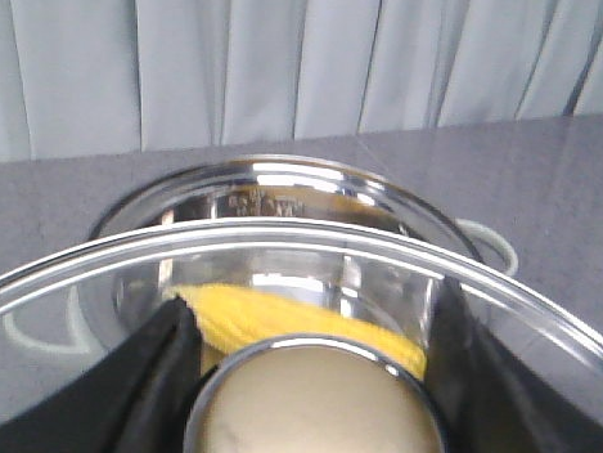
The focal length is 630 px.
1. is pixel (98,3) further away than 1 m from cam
No.
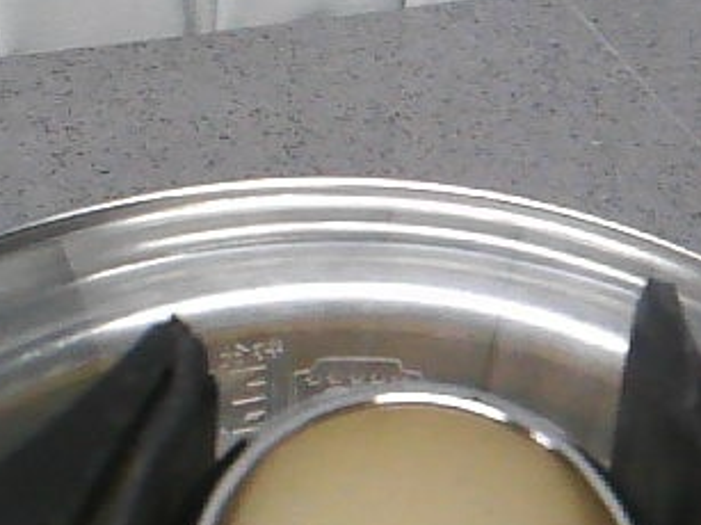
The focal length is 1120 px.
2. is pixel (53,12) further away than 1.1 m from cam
No.
